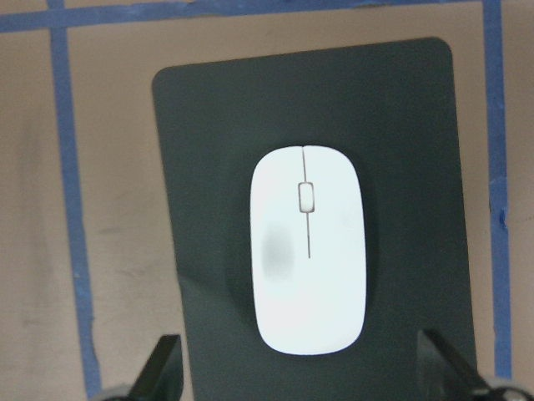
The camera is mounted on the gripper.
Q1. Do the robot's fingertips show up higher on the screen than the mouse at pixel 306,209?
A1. No.

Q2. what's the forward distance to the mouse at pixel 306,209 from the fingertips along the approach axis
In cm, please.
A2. 4.1 centimetres from the fingertips.

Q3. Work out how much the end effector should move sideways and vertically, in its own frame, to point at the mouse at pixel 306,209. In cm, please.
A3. Move 0.7 centimetres right and 4.9 centimetres up.

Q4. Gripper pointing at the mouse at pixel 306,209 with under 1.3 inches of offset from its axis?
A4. No.

